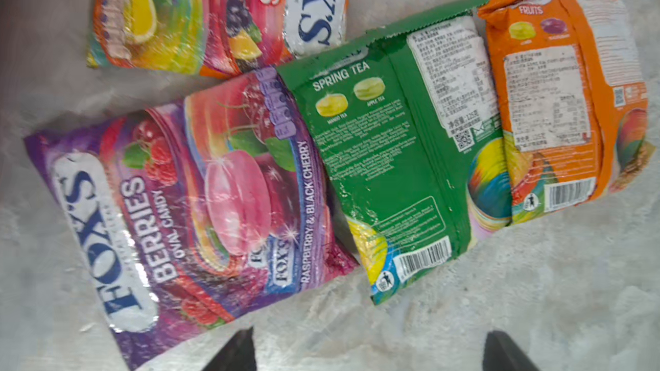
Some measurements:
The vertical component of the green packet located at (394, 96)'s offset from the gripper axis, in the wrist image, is 24 mm up.
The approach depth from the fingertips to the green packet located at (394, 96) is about 137 mm.
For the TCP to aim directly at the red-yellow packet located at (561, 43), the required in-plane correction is 125 mm right and 49 mm up.
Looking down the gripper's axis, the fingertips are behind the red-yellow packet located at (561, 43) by 163 mm.
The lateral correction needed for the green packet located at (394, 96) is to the right.
